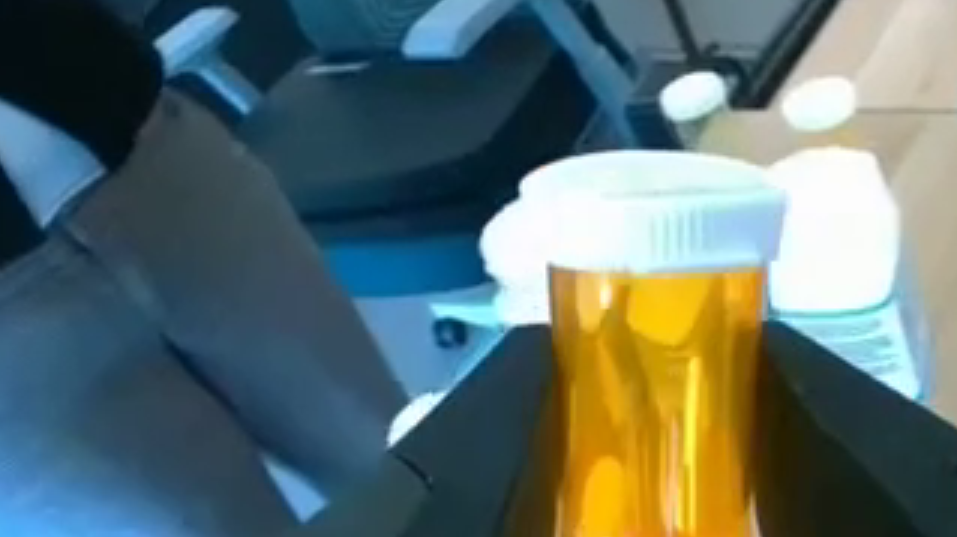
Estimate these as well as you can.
Operator: Taking depth into account, what's the distance between the round ribbed cap @ x=646, y=214 and the white bottle @ x=847, y=304? [centimetres]
Robot: about 20.9 centimeters
Operator: What is the longest dimension of the round ribbed cap @ x=646, y=214? [centimetres]
Robot: about 2.4 centimeters
